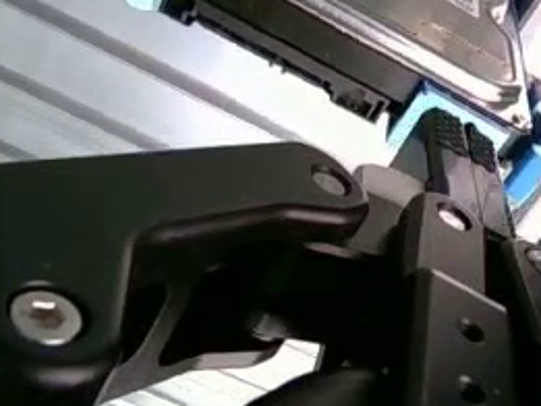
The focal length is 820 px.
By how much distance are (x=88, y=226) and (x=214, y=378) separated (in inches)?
16.64

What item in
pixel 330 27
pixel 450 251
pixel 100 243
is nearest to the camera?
pixel 100 243

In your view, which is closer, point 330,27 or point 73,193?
point 73,193

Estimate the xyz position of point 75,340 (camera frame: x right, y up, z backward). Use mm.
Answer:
(-17, -12, -74)

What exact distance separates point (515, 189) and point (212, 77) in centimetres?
21.4

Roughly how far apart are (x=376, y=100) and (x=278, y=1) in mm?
35

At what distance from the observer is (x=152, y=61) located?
0.394m

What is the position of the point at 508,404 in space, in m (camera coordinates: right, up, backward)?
(0.025, -0.021, -0.084)

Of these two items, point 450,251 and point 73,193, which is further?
point 450,251

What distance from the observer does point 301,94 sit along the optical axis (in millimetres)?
389

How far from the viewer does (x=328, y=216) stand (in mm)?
109

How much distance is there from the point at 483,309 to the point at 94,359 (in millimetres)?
48

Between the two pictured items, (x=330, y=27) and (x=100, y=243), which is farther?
(x=330, y=27)

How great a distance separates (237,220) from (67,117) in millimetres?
335

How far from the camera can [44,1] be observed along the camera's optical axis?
0.389 meters

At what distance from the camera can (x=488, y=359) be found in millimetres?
89

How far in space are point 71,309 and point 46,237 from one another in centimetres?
1.0

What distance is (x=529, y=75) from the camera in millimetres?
364

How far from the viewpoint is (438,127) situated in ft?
0.524

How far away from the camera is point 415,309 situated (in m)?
0.093

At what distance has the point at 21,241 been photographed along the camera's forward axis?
0.082 meters

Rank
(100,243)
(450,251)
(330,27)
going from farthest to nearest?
(330,27)
(450,251)
(100,243)

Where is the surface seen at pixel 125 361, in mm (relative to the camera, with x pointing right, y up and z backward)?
(-16, -18, -96)
